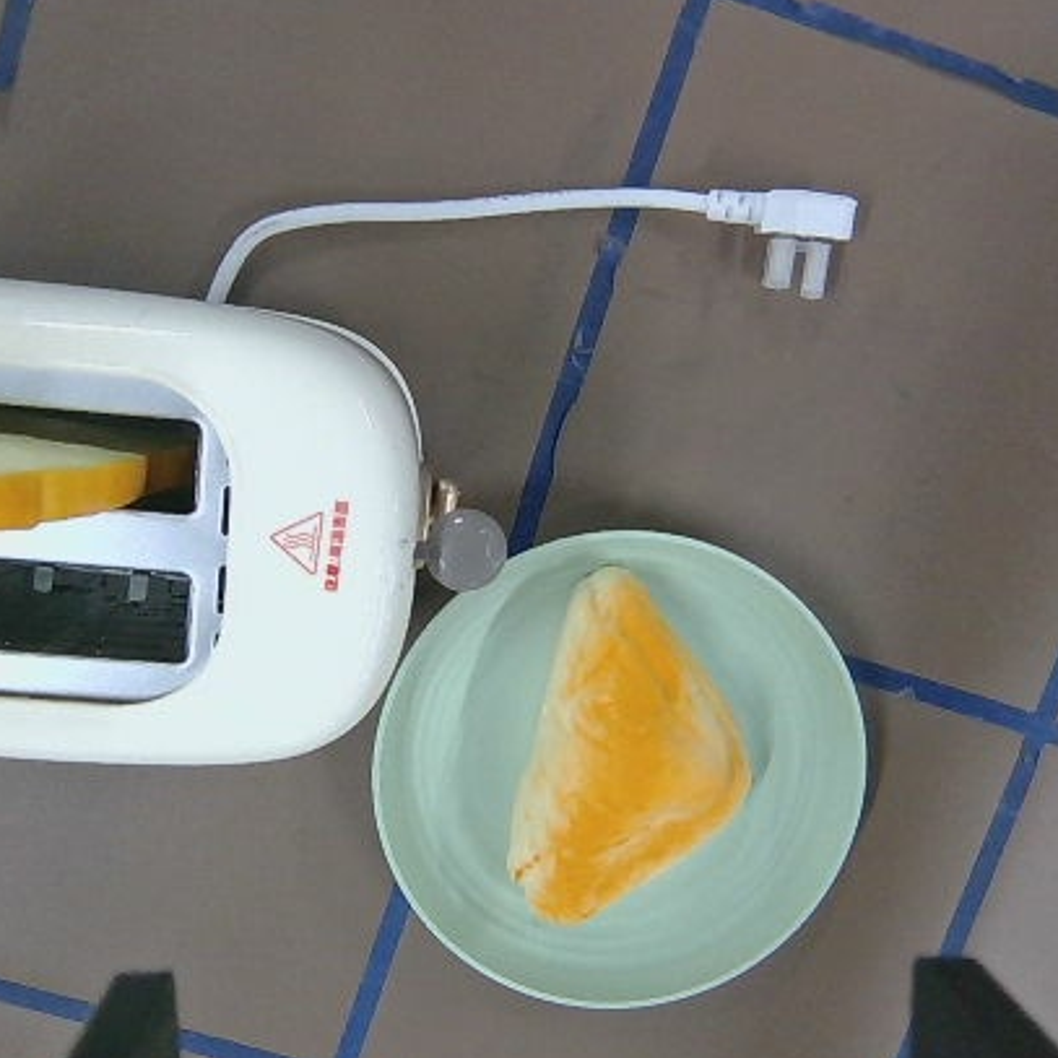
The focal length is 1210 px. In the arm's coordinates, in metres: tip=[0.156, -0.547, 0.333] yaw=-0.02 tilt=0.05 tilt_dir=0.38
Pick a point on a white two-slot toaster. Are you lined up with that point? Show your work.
White two-slot toaster: pixel (300, 671)
Going straight down, the gripper lands at: (442, 627)
Error right in the picture ≈ -0.045 m
Error up in the picture ≈ 0.010 m, ignoring height (the point only appears below the landing spot because of the viewpoint)
Picture right, in the arm's axes = (cos(yaw), sin(yaw)) = (cos(-0.02), sin(-0.02)) = (1.000, -0.020)
Picture up, in the arm's axes = (-sin(yaw), cos(yaw)) = (0.020, 1.000)
Move = error right × picture right + error up × picture up = -0.045 × (1.000, -0.020) + 0.010 × (0.020, 1.000) = (-0.045, 0.011) m
New position = tip + move = (0.156, -0.547) + (-0.045, 0.011) = (0.111, -0.536) m
Length of the move = √((-0.045)² + 0.011²) = 0.046 m
Lined up (within 0.02 m)? 0.046 ≥ 0.02, so no
